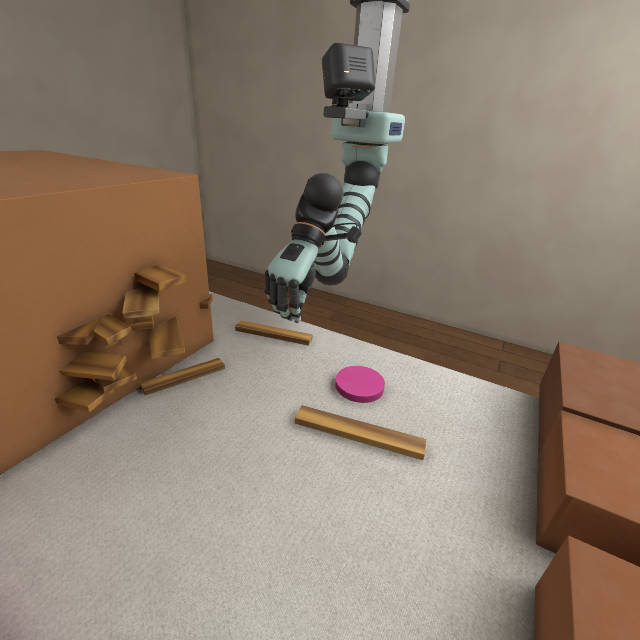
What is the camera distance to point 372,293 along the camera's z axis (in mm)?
2975

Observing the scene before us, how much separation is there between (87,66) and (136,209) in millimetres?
2347

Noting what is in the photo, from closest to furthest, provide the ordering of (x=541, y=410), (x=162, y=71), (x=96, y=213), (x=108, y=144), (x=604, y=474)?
(x=604, y=474) < (x=96, y=213) < (x=541, y=410) < (x=108, y=144) < (x=162, y=71)

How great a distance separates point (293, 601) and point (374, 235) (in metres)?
2.52

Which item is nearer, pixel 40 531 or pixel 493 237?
pixel 40 531

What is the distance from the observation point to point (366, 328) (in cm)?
266.1

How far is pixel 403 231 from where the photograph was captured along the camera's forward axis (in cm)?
265.1

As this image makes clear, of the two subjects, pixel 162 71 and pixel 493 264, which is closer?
pixel 493 264

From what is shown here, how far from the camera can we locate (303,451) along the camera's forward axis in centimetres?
74.7

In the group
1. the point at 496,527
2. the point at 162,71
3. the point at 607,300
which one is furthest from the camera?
the point at 162,71

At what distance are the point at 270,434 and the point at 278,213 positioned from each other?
2.60m

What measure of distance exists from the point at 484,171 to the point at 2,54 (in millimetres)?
2758

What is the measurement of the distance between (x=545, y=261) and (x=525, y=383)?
77.3 cm

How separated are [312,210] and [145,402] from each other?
1.884 feet

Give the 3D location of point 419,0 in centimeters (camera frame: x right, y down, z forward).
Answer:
(56.2, -180.6, 208.0)

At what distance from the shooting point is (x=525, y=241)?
7.564 feet

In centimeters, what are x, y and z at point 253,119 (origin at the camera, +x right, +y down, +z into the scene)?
(-51.8, -156.1, 286.5)

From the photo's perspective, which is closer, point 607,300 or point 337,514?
point 337,514

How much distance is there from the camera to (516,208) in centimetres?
225.8

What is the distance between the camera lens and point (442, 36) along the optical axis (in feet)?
6.87

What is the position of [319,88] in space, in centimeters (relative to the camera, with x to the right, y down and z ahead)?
(-0.3, -159.4, 253.4)

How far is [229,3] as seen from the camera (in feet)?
8.52

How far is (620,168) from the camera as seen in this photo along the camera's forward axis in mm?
1956
